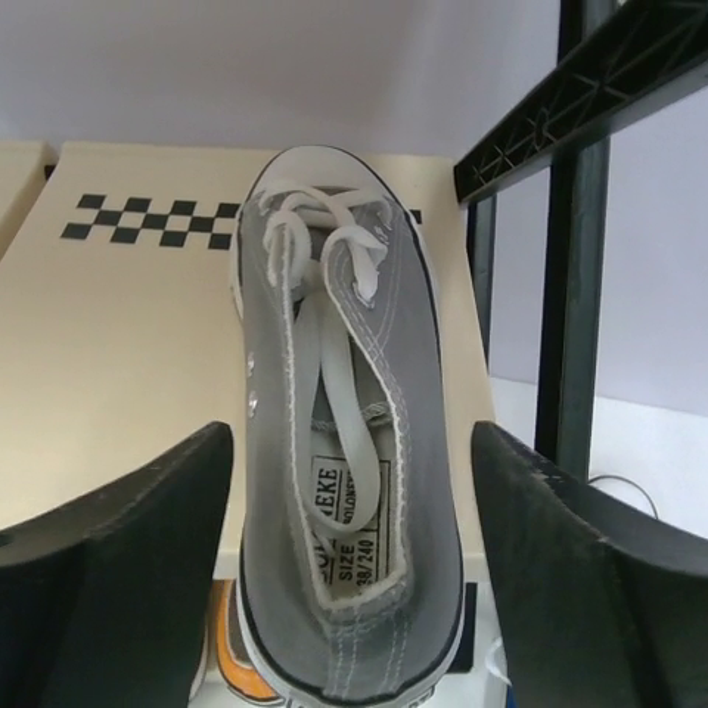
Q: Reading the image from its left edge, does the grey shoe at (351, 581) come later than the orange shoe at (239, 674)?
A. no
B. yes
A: B
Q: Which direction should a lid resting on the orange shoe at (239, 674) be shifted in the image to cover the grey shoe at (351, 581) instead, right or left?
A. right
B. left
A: A
